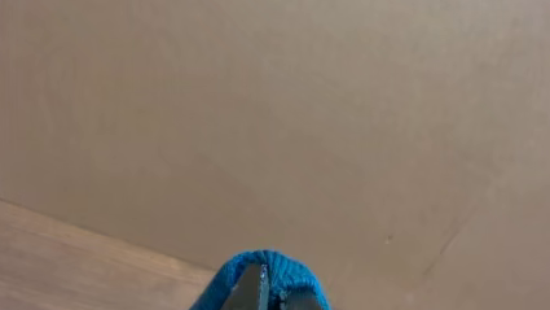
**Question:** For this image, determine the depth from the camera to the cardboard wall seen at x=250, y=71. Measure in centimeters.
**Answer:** It's 61.7 centimetres away.

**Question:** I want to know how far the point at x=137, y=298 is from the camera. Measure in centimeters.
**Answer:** About 75.3 centimetres.

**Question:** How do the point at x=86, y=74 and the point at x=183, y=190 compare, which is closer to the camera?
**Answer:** Pretty sure it's the point at x=86, y=74.

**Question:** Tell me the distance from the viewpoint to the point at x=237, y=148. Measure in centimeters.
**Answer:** I'd estimate 69.0 centimetres.

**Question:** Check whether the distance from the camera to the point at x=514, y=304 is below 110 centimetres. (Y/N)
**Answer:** Y

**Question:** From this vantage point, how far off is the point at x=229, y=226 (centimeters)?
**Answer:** That's 78.2 centimetres.

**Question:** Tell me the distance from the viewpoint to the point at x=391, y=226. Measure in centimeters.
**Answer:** Maybe 74.1 centimetres.

